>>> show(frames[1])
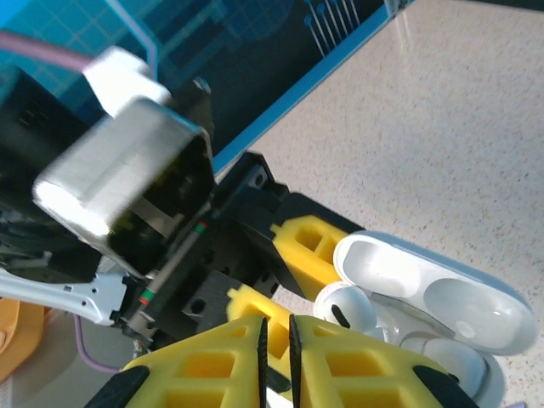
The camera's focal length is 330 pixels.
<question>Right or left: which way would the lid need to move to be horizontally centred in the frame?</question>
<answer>Left</answer>
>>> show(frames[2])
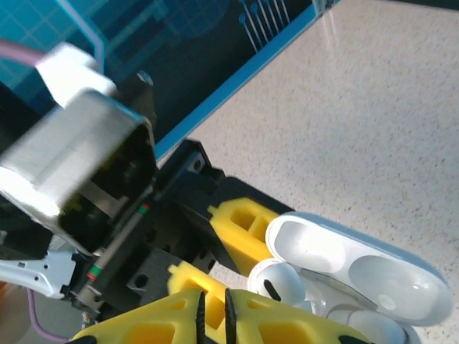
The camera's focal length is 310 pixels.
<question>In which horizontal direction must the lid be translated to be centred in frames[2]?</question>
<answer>Left</answer>
